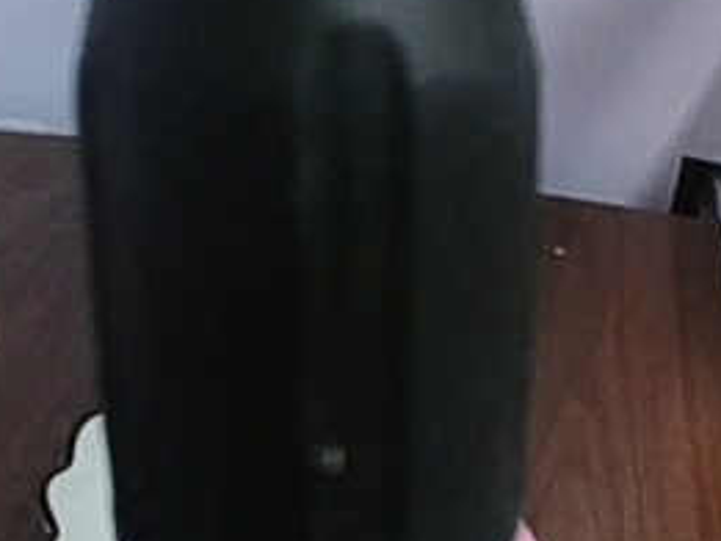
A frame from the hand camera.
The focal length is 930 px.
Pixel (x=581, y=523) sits 0.36m from the camera.
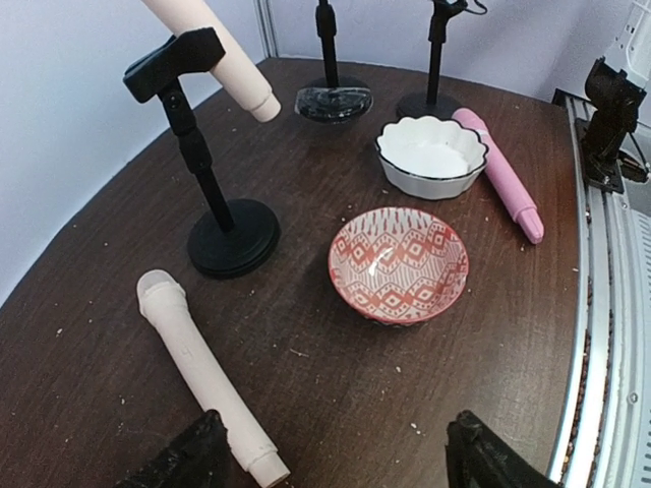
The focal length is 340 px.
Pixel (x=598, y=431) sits 0.21m from the camera.
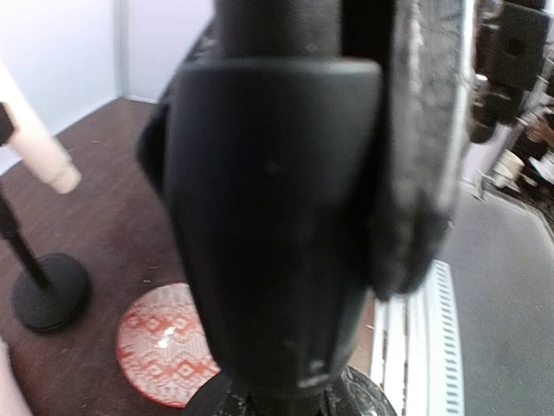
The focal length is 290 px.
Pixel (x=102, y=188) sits 0.41m from the camera.
